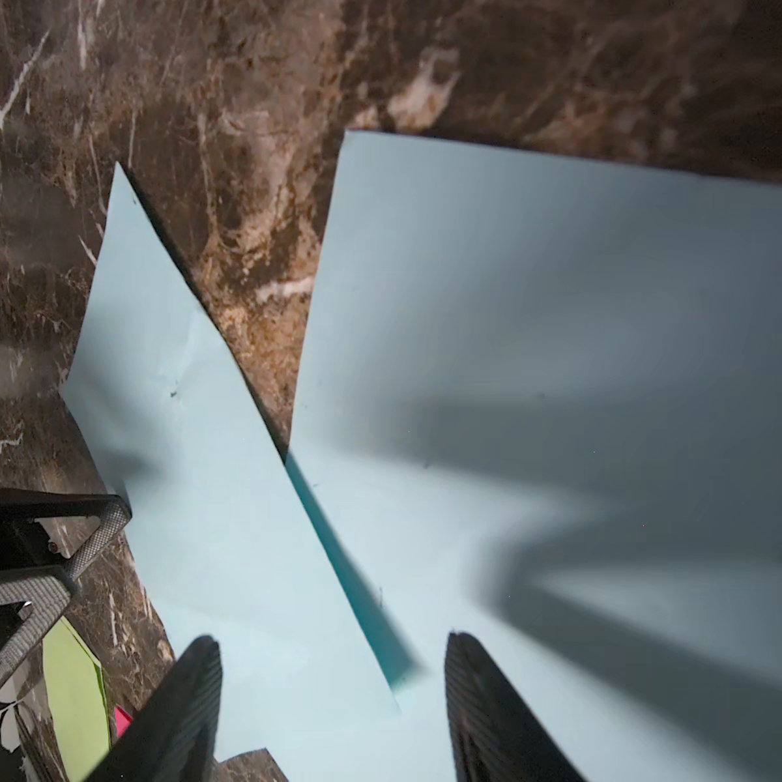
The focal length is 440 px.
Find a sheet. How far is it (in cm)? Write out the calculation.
Position in the image: (236, 571)
Edge pixels: (99, 254), (306, 731)
Size in pixels = sqrt((306 - 99)^2 + (731 - 254)^2) = 520 px
Actual size: about 20.9 cm
Distance = focal length * actual size / size in pixels = 440 * 20.9 / 520 = 17.7 cm
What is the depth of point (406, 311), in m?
0.104
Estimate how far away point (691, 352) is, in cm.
7.1
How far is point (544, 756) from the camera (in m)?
0.062
